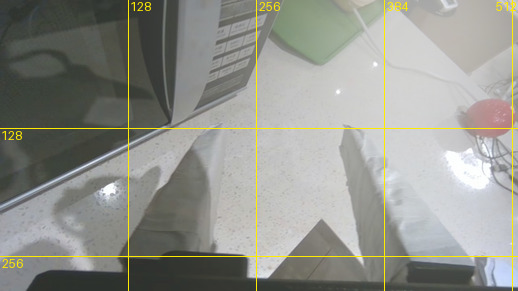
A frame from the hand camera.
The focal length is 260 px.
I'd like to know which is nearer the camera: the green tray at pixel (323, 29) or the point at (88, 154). the point at (88, 154)
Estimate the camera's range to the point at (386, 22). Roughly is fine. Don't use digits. sixty-two centimetres
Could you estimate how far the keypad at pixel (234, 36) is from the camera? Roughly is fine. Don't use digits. twenty-five centimetres
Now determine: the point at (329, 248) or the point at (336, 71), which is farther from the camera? the point at (336, 71)
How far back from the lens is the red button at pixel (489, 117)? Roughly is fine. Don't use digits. fifty centimetres
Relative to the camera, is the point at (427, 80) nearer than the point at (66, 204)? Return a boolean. false
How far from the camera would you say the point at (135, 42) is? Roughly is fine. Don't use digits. nineteen centimetres
